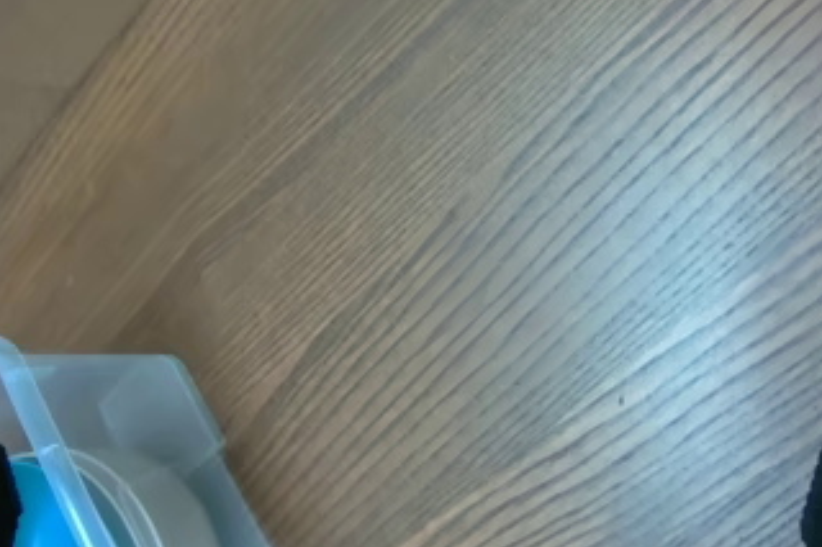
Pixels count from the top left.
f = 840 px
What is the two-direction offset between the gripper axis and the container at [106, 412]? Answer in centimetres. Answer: 17.5 centimetres to the left, 25.5 centimetres down.
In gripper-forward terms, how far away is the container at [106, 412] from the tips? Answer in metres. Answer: 0.320 metres.
